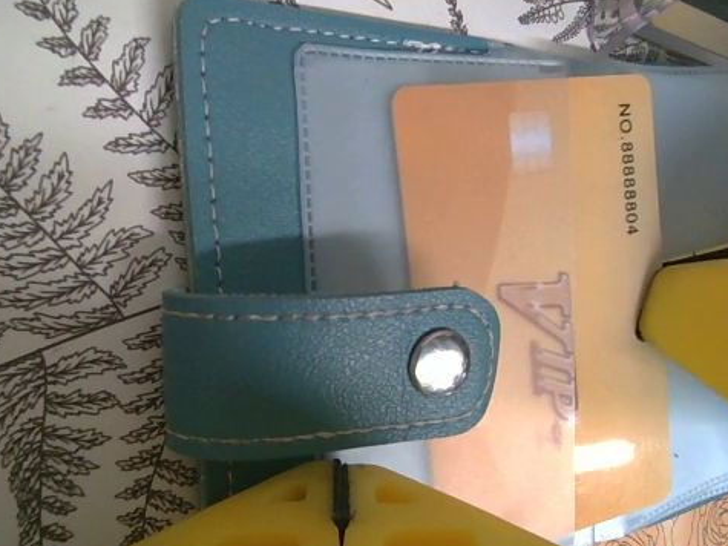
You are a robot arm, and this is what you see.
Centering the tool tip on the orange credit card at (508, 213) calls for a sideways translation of 1 inch to the right.
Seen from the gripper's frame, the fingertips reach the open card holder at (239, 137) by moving 1 inch to the left, 2 inches up and 1 inch forward.
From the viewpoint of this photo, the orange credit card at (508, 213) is 4 inches away.
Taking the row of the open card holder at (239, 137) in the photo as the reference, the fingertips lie below it.
